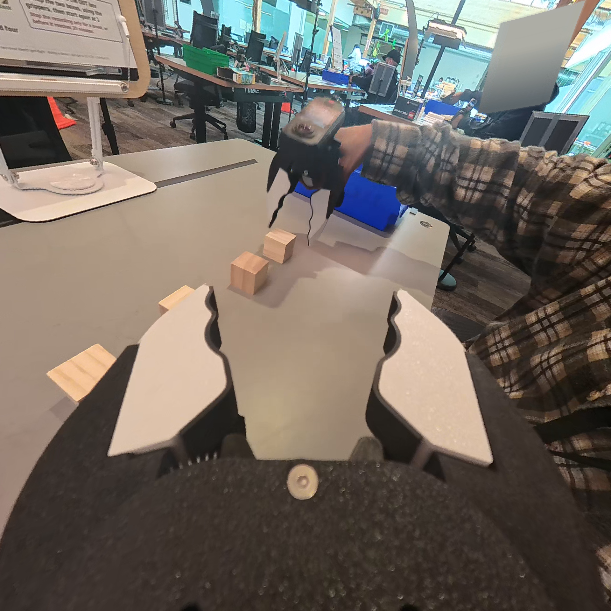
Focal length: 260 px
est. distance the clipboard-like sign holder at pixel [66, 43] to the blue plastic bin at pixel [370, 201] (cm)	54
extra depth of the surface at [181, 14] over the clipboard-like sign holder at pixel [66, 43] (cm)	386
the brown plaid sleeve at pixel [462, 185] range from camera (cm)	38
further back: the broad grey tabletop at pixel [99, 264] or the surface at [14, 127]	surface at [14, 127]
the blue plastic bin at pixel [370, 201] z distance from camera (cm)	58
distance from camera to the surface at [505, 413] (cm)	7
